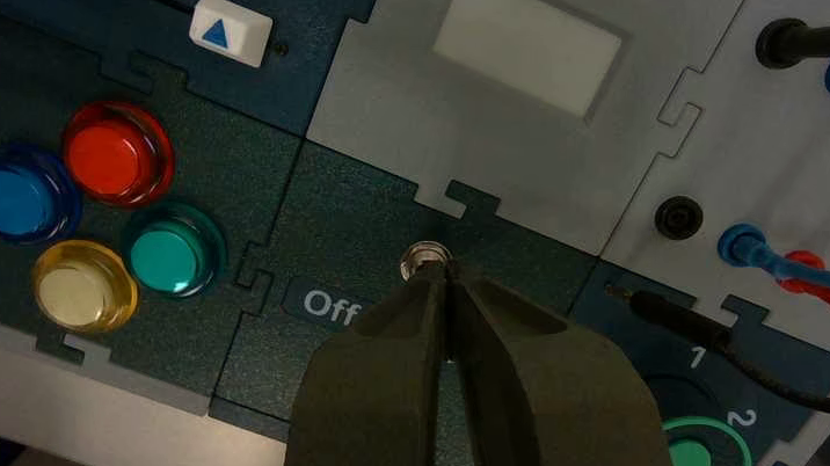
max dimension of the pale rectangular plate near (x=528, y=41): 5 cm
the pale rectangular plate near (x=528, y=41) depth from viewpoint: 14 cm
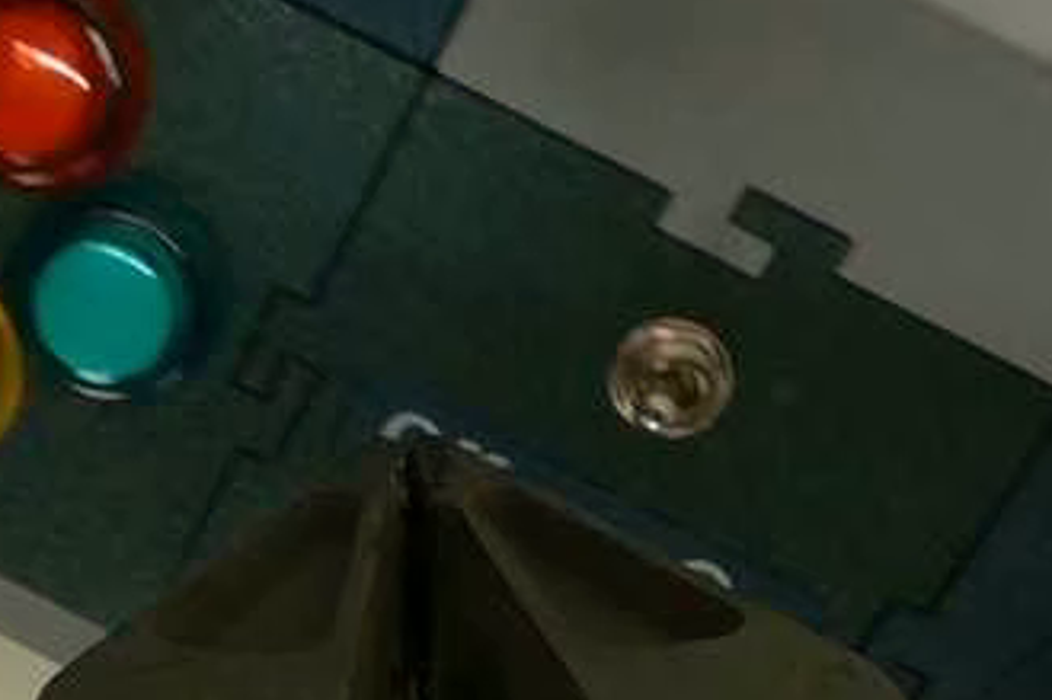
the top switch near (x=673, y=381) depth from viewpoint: 20 cm
